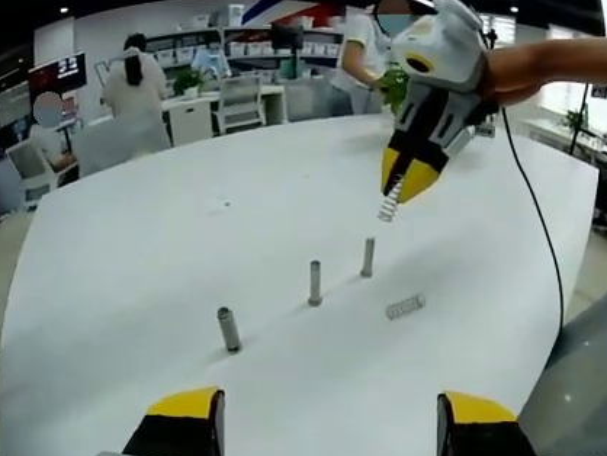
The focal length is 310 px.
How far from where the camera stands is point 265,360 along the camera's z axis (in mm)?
288

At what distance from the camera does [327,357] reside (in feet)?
0.947

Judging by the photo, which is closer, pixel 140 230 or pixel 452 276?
pixel 452 276

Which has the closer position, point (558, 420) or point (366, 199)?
point (558, 420)

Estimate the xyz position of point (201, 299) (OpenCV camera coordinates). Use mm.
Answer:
(-131, 88, 367)

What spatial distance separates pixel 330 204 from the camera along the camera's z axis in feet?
1.928

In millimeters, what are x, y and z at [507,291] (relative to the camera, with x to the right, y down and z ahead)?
(286, 85, 357)

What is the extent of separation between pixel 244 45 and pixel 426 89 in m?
5.861

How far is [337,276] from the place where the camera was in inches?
15.74

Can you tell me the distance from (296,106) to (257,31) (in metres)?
3.528

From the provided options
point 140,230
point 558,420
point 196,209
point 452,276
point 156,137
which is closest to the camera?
point 558,420

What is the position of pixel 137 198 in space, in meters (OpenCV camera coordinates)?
(-0.401, -0.078, 0.661)

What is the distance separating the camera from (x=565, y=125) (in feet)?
9.272

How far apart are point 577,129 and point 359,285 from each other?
9.717 feet

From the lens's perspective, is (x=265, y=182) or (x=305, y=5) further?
(x=305, y=5)

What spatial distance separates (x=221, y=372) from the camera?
10.82 inches

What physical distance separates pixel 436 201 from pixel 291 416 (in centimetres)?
52.2

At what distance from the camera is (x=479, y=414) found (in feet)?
0.240

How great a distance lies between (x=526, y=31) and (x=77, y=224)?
6.547m

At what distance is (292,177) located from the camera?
0.715 m

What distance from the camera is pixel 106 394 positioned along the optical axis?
0.239m

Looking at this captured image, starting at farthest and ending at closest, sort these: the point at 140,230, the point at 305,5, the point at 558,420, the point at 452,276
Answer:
the point at 305,5
the point at 140,230
the point at 452,276
the point at 558,420

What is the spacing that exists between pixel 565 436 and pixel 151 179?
3.158ft
